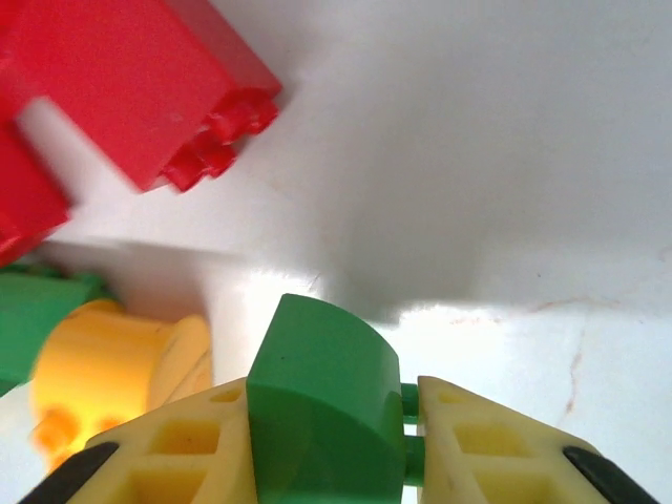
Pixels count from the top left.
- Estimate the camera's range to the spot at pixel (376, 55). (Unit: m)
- 0.097 m.
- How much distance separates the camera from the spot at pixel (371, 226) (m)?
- 0.112 m.
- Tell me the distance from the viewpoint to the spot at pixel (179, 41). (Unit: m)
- 0.074 m.
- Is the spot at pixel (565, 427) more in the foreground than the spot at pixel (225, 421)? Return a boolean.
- False
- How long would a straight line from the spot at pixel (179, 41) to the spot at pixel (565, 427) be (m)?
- 0.143 m.
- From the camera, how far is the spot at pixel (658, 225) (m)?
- 0.099 m.
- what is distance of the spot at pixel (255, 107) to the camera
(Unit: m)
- 0.088 m.
